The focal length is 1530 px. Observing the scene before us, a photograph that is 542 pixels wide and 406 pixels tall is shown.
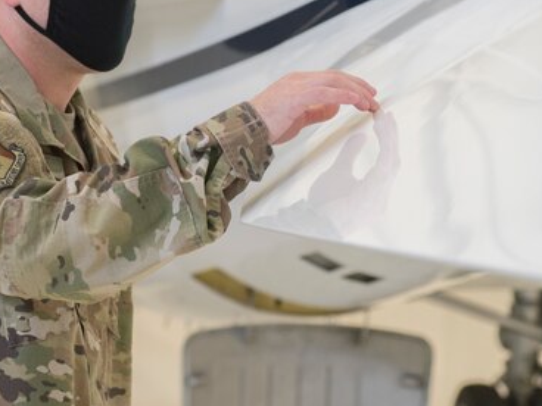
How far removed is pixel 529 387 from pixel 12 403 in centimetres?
533

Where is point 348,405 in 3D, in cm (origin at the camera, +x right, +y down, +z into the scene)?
(30, 78, 583)

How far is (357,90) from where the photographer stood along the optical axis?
253 cm

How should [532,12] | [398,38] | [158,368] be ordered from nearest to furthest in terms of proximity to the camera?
1. [532,12]
2. [398,38]
3. [158,368]

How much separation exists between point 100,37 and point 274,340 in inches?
133

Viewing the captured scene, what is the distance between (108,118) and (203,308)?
34.3 inches

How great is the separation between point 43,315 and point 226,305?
10.6 feet

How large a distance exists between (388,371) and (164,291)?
3.10ft

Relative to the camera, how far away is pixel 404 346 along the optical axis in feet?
19.4

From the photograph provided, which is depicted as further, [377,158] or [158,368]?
[158,368]

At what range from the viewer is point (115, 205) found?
2120 millimetres

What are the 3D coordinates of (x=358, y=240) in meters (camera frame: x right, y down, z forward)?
(0.13, 0.06, 2.32)

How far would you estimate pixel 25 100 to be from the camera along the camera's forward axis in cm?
249

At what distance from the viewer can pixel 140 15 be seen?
4.94 meters

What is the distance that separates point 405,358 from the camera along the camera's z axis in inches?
232

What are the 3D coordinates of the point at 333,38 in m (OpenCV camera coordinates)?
(0.16, -0.42, 3.95)

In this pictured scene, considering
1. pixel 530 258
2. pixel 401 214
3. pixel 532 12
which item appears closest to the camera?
pixel 530 258

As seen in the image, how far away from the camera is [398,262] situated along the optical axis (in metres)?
4.55

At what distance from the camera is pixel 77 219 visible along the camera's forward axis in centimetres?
212

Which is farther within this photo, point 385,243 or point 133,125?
point 133,125

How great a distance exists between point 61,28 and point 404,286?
8.00ft

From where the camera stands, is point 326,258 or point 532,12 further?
point 326,258

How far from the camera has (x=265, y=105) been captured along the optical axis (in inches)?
91.5
